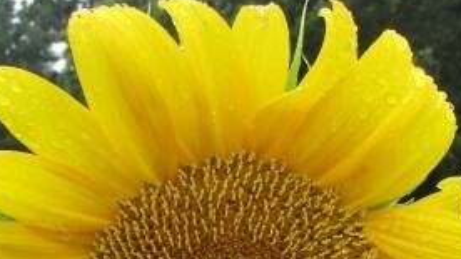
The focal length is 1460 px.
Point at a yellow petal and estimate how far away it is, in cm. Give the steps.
Position in the image: (137, 89)
Edge pixels: (97, 7), (176, 167)
Apparent size = sqrt((176 - 97)^2 + (167 - 7)^2) = 178 px
Real size: about 7.2 cm
Depth = focal length * real size / apparent size = 1460 * 7.2 / 178 = 59.1 cm
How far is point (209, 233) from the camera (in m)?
0.637
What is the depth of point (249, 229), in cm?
63.7
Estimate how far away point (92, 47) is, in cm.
58.5
